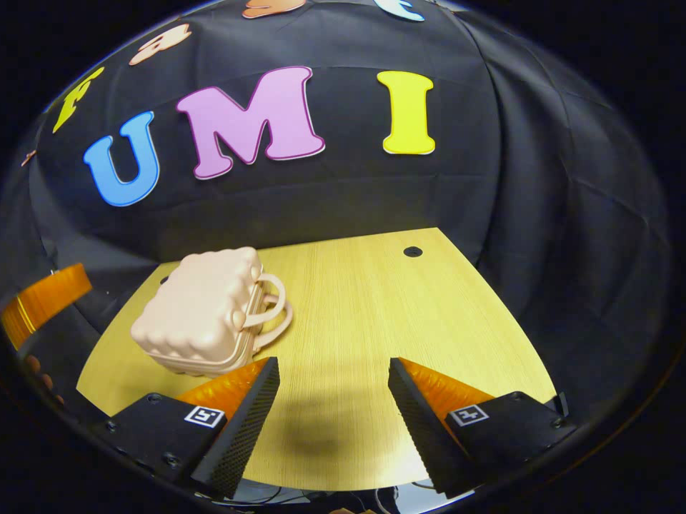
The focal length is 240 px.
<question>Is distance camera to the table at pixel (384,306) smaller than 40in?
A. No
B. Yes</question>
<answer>B</answer>
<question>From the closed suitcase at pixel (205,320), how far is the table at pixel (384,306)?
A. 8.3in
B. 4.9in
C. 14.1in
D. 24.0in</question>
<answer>C</answer>
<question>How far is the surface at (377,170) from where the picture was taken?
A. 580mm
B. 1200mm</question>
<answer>A</answer>
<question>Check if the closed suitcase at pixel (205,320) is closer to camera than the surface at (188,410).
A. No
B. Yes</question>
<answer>A</answer>
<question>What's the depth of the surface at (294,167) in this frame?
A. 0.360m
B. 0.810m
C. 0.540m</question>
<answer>C</answer>
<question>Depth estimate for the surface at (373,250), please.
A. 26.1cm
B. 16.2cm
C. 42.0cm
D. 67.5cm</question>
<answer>D</answer>
